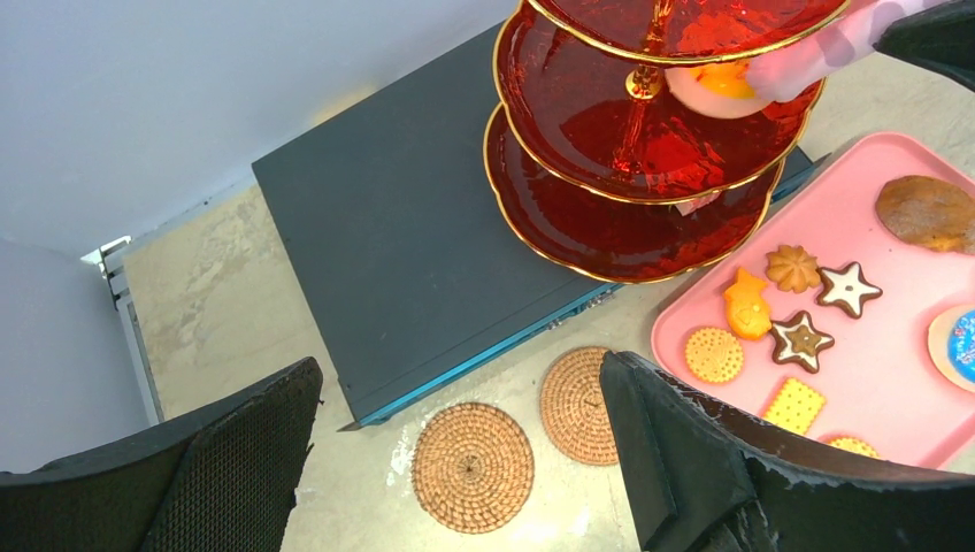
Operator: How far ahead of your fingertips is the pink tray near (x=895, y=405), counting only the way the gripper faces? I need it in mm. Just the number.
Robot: 108
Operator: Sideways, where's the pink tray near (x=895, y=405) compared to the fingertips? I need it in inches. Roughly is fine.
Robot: right: 13
